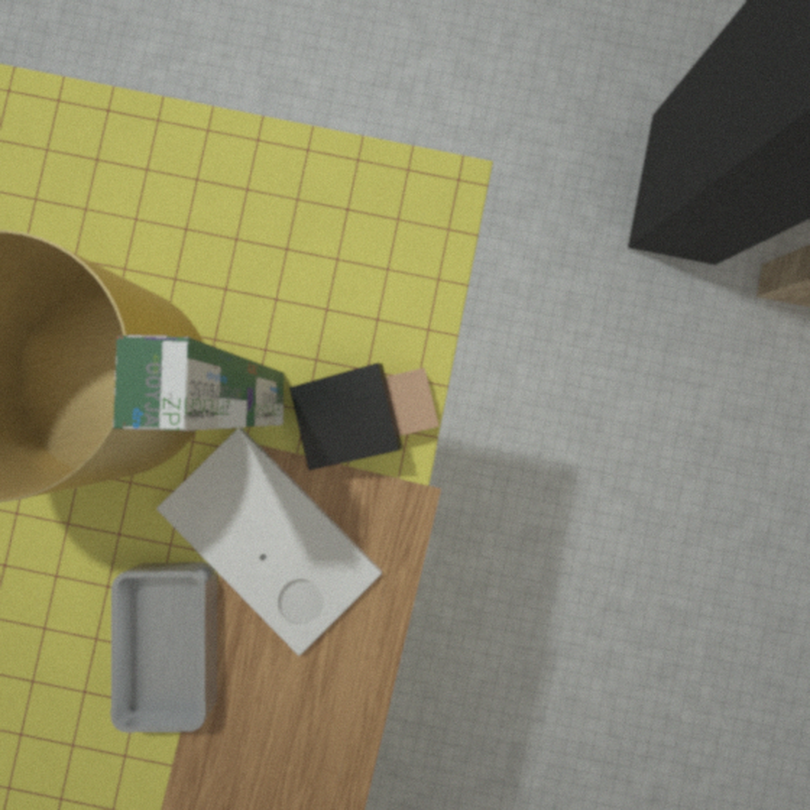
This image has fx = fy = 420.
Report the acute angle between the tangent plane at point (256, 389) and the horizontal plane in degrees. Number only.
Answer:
90
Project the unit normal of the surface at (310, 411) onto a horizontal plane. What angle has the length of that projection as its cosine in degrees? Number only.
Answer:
76
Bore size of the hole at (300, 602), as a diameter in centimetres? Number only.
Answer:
4.8
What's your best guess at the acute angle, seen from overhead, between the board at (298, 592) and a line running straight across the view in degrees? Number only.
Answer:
45
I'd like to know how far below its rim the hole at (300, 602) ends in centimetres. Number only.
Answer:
0.6
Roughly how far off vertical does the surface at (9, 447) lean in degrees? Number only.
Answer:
0
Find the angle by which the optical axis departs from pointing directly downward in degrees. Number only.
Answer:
2
